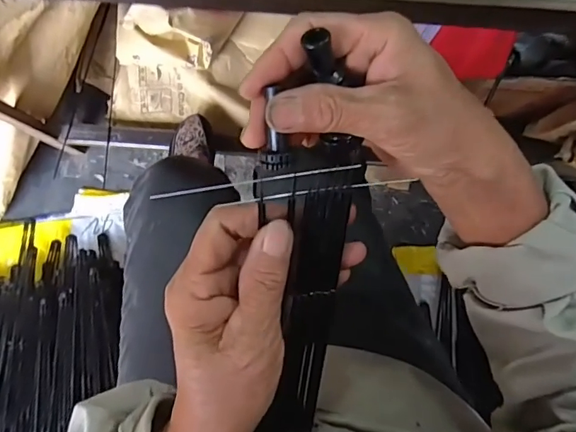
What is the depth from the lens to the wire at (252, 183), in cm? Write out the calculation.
Edges: (151, 195), (359, 168)
True size parallel to the image plane: about 9.2 cm
Size in the image = sqrt((359 - 151)^2 + (195 - 168)^2) = 210 px
Focal length: about 470 px
Distance from the camera = focal length * true size / size in the image = 470 * 9.2 / 210 = 20.6 cm
